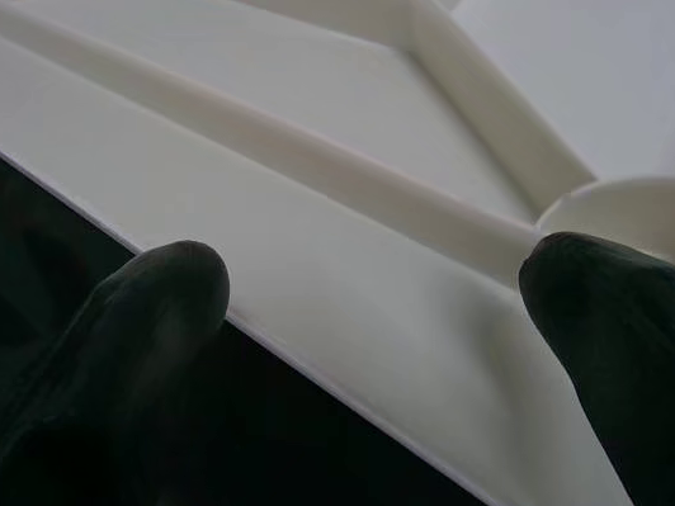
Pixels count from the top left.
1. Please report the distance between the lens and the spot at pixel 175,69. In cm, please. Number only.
17.8
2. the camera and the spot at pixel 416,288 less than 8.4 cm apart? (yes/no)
No.
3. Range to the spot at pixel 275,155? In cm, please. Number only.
15.2
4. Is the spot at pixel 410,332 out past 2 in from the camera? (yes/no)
Yes.
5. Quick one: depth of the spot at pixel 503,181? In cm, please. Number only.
13.7
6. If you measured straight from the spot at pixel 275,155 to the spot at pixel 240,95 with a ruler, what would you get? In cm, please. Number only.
2.6
